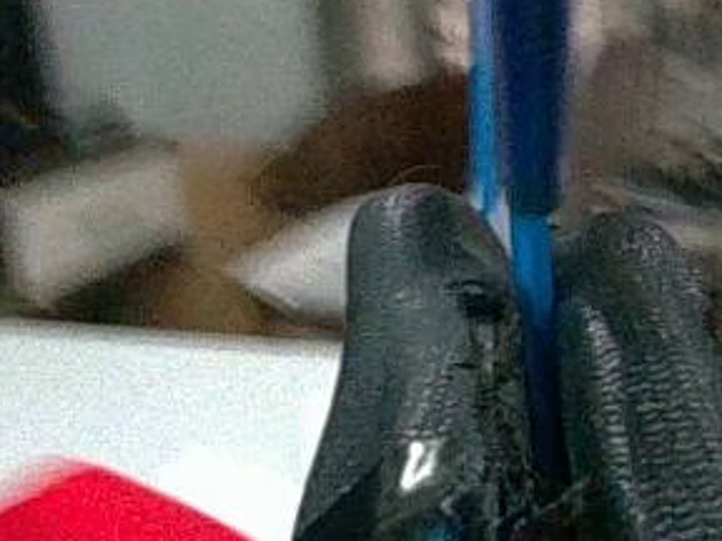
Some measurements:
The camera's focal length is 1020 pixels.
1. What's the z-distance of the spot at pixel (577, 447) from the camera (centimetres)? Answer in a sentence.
Along the camera's viewing axis, the spot at pixel (577, 447) is 6.7 centimetres out.
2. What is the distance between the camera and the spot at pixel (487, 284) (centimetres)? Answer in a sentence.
Relative to the camera, the spot at pixel (487, 284) sits at a depth of 7.7 centimetres.
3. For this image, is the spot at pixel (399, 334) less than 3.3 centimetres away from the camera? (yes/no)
No
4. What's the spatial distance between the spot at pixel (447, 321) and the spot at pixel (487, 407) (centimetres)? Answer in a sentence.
The 3D distance between the spot at pixel (447, 321) and the spot at pixel (487, 407) comes to 0.9 centimetres.
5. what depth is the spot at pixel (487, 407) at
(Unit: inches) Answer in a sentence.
The spot at pixel (487, 407) is at a depth of 2.6 inches.
